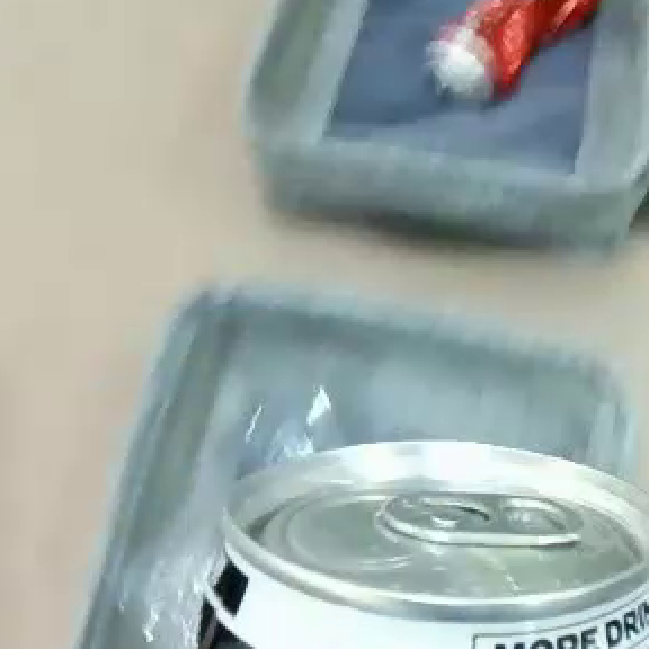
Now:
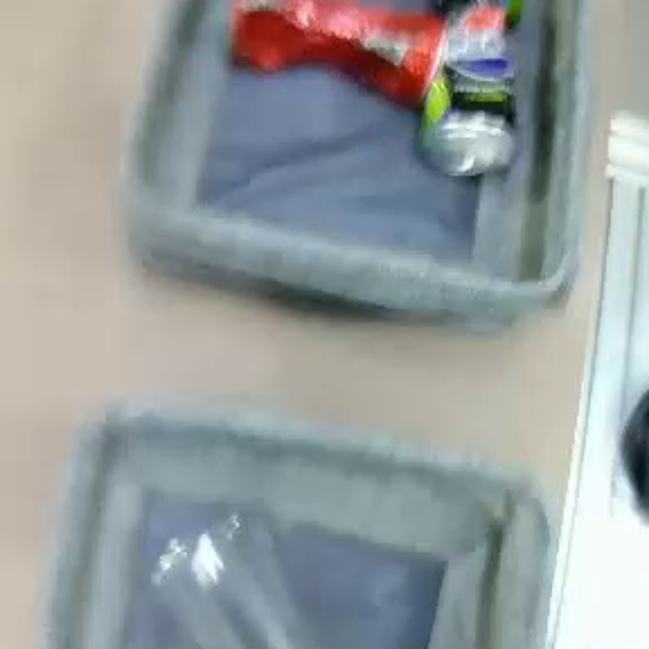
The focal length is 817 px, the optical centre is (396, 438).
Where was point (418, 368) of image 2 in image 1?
[523, 293]
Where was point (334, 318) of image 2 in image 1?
[443, 249]
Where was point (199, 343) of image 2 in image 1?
[317, 272]
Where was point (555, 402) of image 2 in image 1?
out of view
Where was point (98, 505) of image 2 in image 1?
[199, 384]
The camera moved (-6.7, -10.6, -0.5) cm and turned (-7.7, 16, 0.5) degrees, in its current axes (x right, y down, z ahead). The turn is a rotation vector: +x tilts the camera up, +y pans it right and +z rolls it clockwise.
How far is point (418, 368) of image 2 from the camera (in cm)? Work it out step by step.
Match in image 1: (523, 293)
Lens distortion: small
Without the rotation = (523, 293) rotated by (7.7, -16, -0.5) degrees = (292, 176)
Disparity in y = 176 - 368 = -192 px
Pixels from centre = 176 - 438 = -262 px
Depth = (focal length × move down - pixels from centre × move ahead) / disparity = (817 × (-10.6) - (-262) × (-0.5)) / (-192) = (-8660.2 - 131) / (-192) = -8791.2 / (-192) = 45.8 cm
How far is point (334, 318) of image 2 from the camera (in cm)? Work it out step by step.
Match in image 1: (443, 249)
Lens distortion: small
Without the rotation = (443, 249) rotated by (7.7, -16, -0.5) degrees = (206, 123)
Disparity in y = 123 - 318 = -195 px
Pixels from centre = 123 - 438 = -315 px
Depth = (focal length × move down - pixels from centre × move ahead) / disparity = (817 × (-10.6) - (-315) × (-0.5)) / (-195) = (-8660.2 - 157.5) / (-195) = -8817.7 / (-195) = 45.2 cm
